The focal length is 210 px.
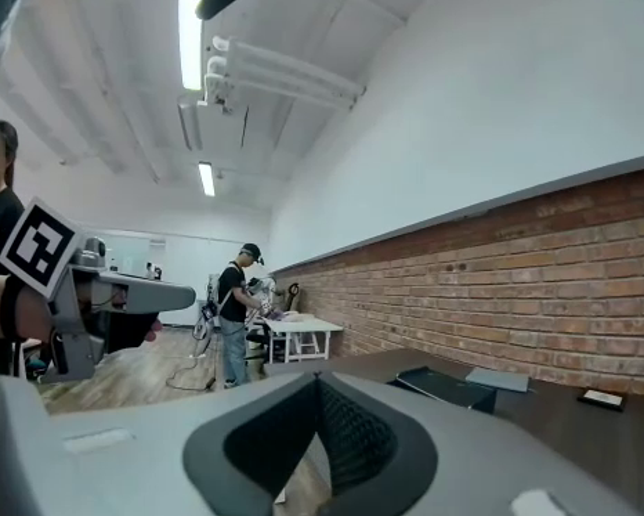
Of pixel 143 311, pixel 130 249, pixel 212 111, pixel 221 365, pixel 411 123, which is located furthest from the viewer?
pixel 130 249

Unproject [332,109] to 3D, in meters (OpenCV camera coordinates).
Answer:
(0.125, -1.714, 2.144)

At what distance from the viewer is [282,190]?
4.038 m

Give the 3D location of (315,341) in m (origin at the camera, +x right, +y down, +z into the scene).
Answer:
(-0.052, 0.709, 1.694)

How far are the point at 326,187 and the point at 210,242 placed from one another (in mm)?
3286

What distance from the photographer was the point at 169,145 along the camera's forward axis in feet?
9.115

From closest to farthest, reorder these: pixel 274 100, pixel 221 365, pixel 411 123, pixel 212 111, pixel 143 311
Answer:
pixel 143 311, pixel 411 123, pixel 212 111, pixel 274 100, pixel 221 365

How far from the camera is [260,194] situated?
4.260 meters

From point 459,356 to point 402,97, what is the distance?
4.920 feet

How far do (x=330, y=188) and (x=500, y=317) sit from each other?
1.713 metres

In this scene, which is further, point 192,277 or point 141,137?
point 192,277

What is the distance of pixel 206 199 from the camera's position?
423.4cm

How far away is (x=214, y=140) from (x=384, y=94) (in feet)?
6.503

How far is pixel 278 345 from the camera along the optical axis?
7.240ft

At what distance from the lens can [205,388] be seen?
1667mm

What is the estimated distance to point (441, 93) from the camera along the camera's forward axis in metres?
0.833

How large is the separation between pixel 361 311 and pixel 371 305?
5.19 inches

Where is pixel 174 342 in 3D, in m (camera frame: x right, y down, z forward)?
(-2.451, 1.383, 2.861)

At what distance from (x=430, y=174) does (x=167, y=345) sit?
3.885 metres

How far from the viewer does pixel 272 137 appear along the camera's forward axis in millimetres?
2679

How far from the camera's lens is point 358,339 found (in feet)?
4.919

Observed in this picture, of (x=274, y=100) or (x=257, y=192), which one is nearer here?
(x=274, y=100)

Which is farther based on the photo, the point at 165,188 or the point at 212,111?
the point at 165,188
